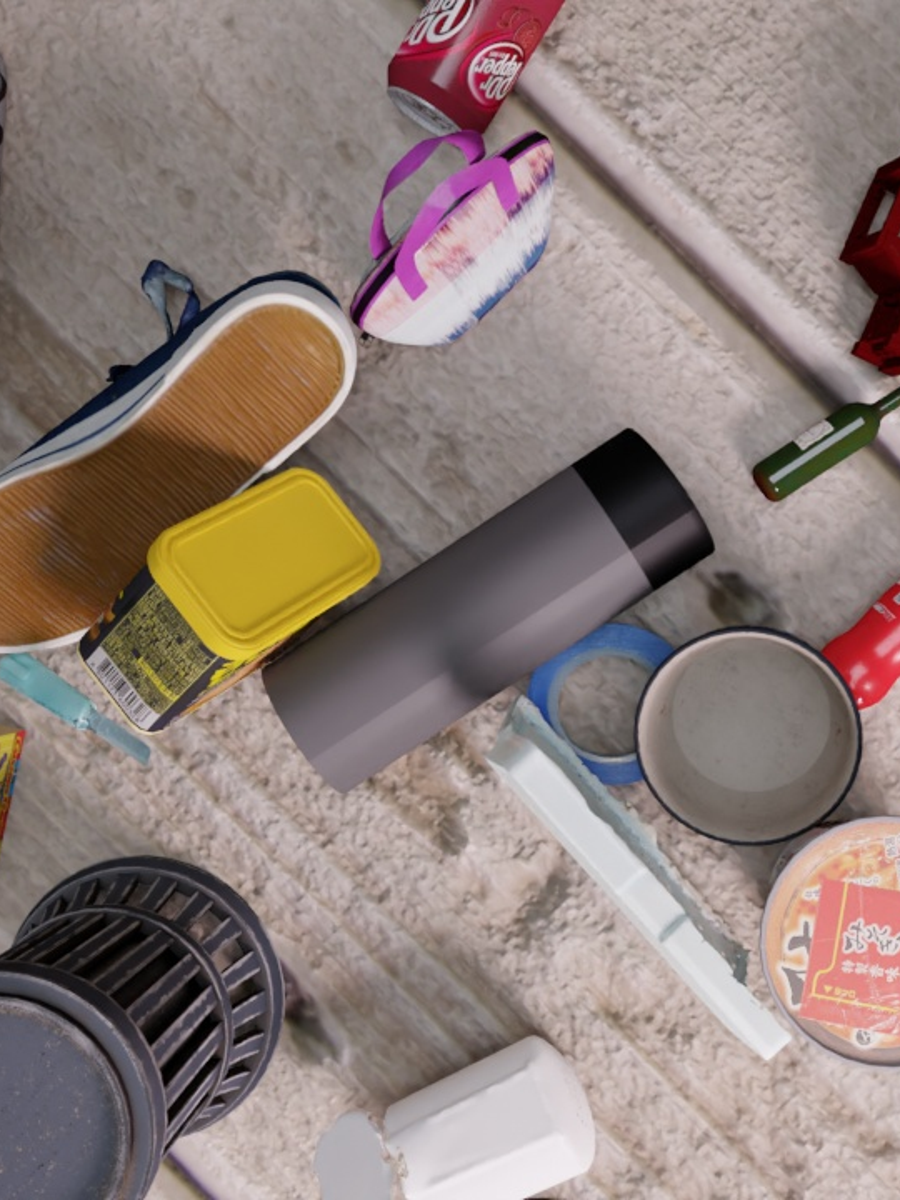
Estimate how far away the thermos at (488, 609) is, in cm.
82.7
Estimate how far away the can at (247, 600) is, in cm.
79.9
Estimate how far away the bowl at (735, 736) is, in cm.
80.8
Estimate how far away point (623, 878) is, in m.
0.763
